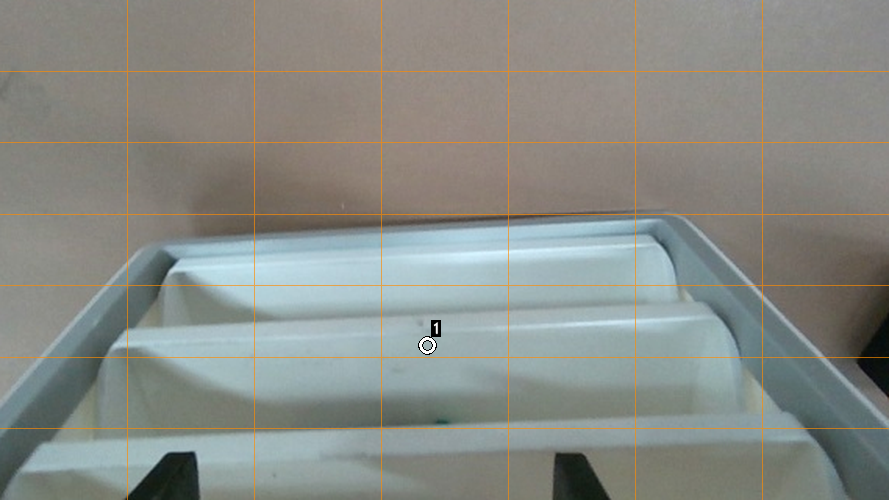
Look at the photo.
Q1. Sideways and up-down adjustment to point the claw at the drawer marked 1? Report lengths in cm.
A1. 1.5 centimeters to the right; 1.9 centimeters up.

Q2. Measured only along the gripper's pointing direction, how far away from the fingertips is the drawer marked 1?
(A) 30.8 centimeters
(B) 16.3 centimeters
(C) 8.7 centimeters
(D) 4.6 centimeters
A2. (C) 8.7 centimeters

